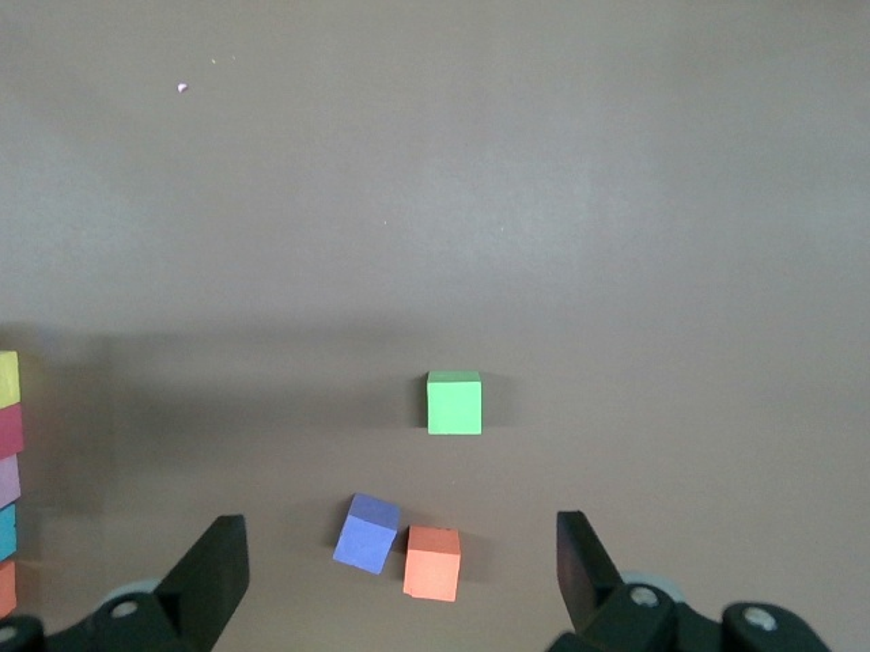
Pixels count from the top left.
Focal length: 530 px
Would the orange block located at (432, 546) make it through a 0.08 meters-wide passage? yes
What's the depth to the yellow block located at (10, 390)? 60.6 centimeters
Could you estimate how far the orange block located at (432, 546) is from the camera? 62.1 centimeters
